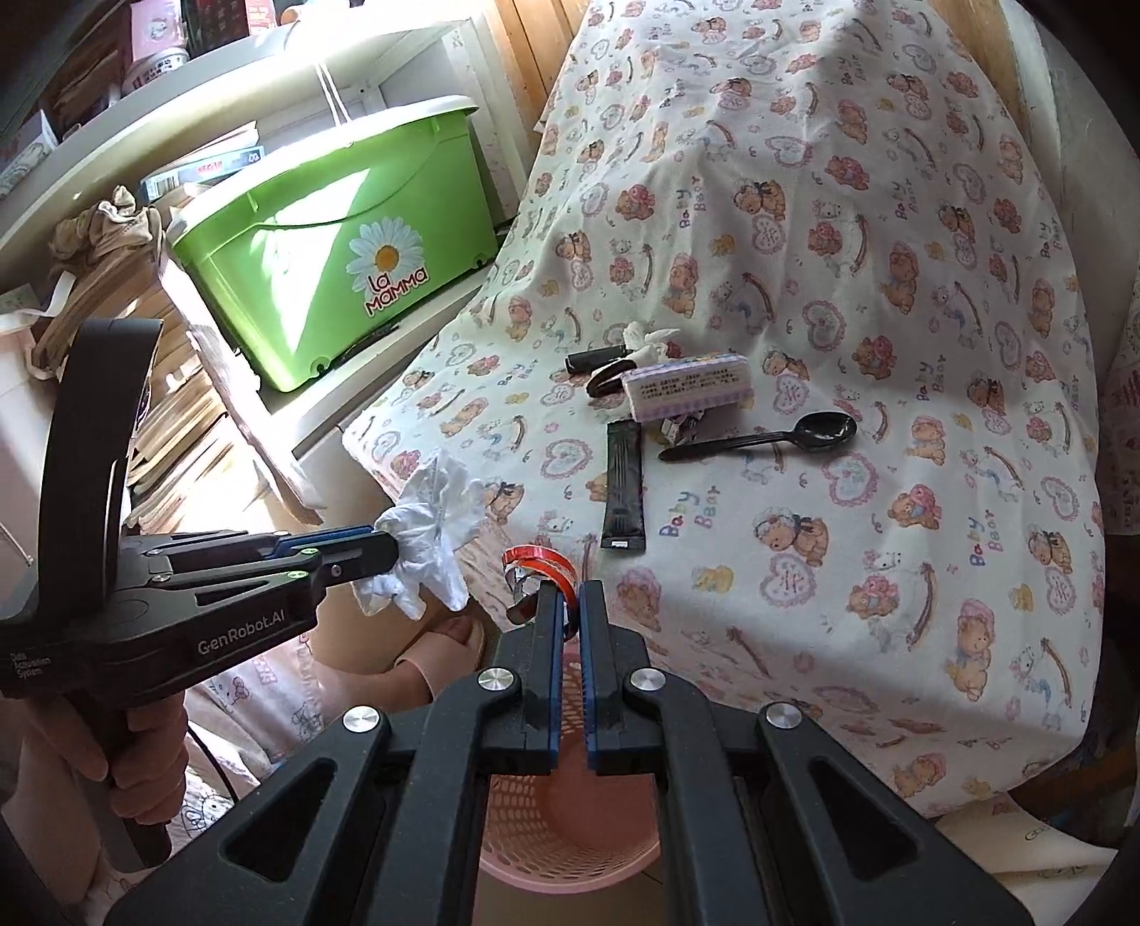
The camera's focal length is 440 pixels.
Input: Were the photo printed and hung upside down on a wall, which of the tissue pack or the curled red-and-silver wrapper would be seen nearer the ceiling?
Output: the curled red-and-silver wrapper
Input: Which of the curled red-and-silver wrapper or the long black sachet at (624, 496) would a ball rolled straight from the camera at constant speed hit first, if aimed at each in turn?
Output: the curled red-and-silver wrapper
